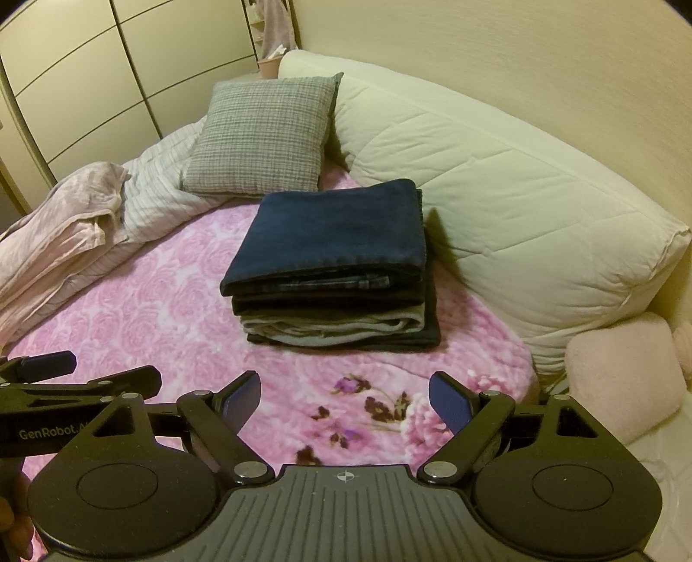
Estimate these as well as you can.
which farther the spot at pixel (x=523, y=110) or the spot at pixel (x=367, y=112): The spot at pixel (x=367, y=112)
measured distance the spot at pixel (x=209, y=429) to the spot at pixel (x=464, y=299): 0.563 m
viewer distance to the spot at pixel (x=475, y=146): 0.468 m
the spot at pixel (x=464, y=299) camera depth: 0.567 m
